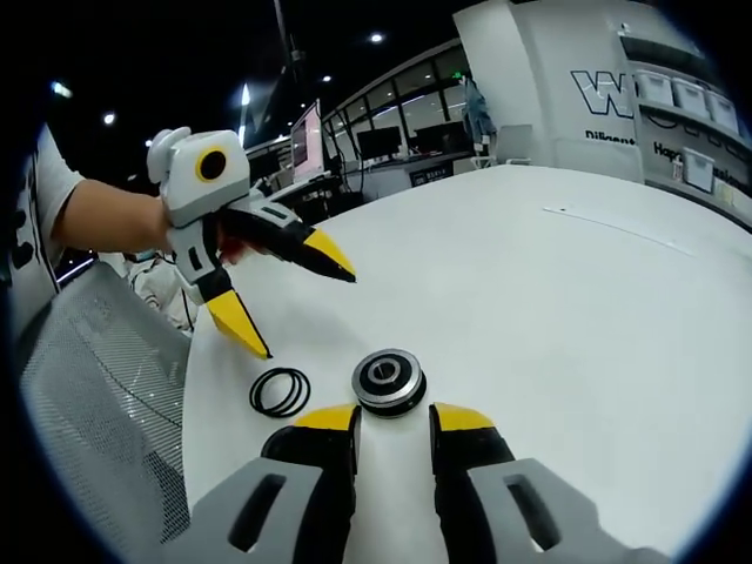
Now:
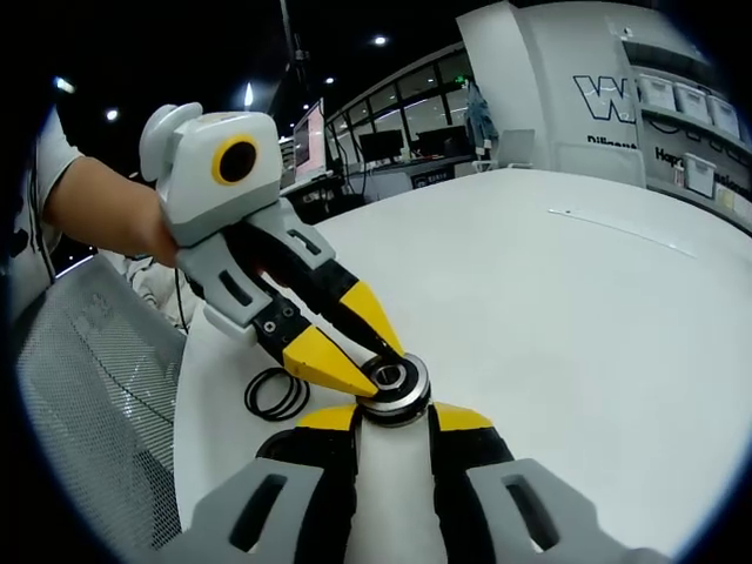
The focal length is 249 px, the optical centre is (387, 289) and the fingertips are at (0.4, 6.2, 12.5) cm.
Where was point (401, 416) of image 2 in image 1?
[395, 407]
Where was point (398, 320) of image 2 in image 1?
[396, 317]
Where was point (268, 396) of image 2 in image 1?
[272, 394]
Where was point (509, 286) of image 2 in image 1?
[502, 285]
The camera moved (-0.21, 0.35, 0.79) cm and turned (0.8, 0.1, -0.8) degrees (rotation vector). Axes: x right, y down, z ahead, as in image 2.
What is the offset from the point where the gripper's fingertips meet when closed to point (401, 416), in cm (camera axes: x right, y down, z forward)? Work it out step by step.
Match in image 1: (395, 407)
Lens distortion: small
Without the rotation = (395, 407) rotated by (-0.8, -0.1, 0.8) degrees = (393, 411)
Shift in x = 393 - 401 = -8 px, too small to triangulate
Depth by eye ≈ 11.7 cm
Right of the camera ≈ 0.7 cm
Down from the camera ≈ 6.6 cm
From the fingertips = (right, down, depth) - fingertips = (0.7, 6.6, 11.7) - (0.4, 6.2, 12.5) = (0.3, 0.4, -0.8) cm
Would closing now pinch that exact spot? yes
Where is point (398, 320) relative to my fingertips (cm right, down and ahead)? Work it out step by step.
Match in image 1: (396, 317)
Lens distortion: small
Without the rotation = (396, 317) rotated by (-0.8, -0.1, 0.8) degrees = (395, 321)
Shift in x = 395 - 398 = -3 px, too small to triangulate
Depth by eye ≈ 20.2 cm
Right of the camera = (x - centre x) · depth / focal length = (398 - 387) · 20.2 / 249 = 0.9 cm
Down from the camera = (y - centre y) · depth / focal length = (320 - 289) · 20.2 / 249 = 2.5 cm
From the fingertips = (right, down, depth) - fingertips = (0.9, 2.5, 20.2) - (0.4, 6.2, 12.5) = (0.5, -3.7, 7.7) cm
Would closing now pinch that exact spot? no
